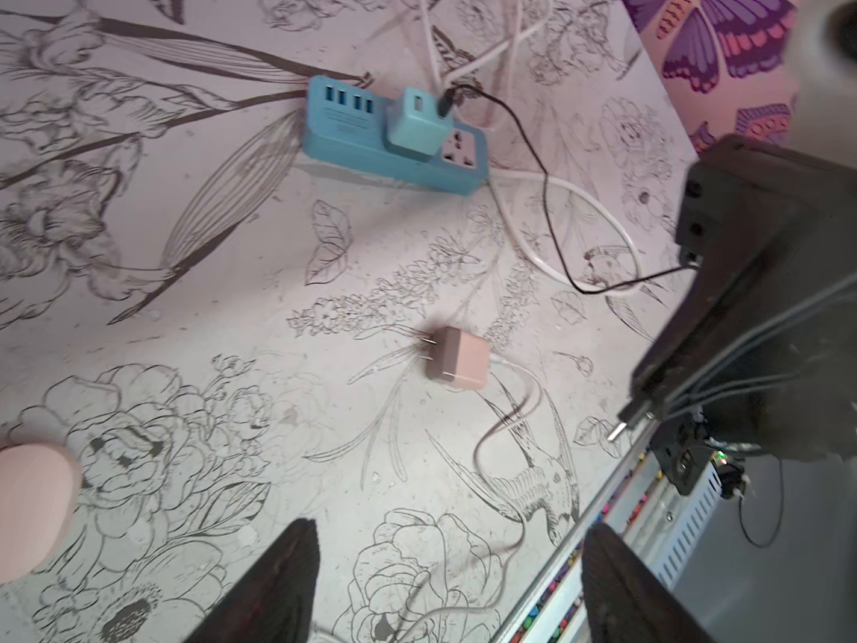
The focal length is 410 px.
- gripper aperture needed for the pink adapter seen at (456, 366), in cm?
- ~5.2cm
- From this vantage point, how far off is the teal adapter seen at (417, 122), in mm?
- ~290mm
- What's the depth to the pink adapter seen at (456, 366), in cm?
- ~32.0cm
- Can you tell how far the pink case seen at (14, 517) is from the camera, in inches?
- ~7.8in
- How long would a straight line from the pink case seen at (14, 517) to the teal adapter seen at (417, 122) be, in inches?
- ~12.0in
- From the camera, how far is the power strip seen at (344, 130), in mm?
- ~309mm
